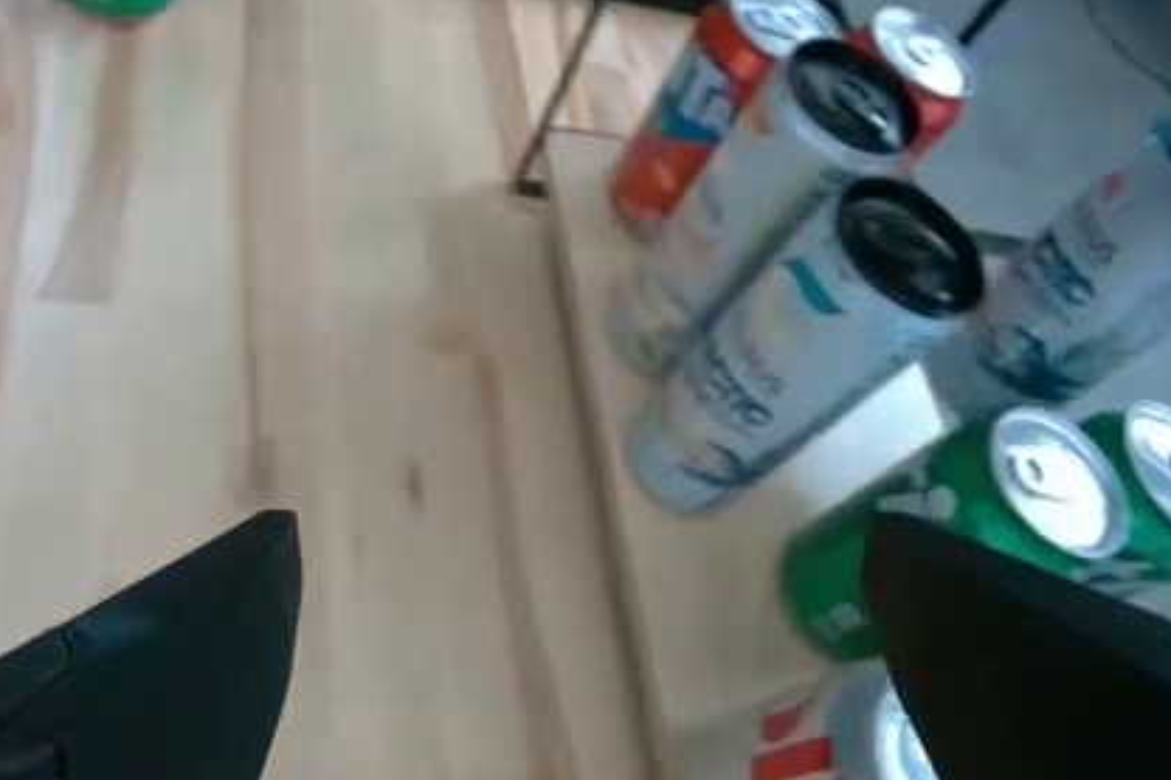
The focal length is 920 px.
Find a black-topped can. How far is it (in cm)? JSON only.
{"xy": [868, 288], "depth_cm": 26.8}
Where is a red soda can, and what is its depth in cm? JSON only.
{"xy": [767, 18], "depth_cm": 38.4}
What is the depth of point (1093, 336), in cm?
32.3
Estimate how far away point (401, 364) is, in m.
0.439
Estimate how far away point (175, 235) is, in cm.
43.5
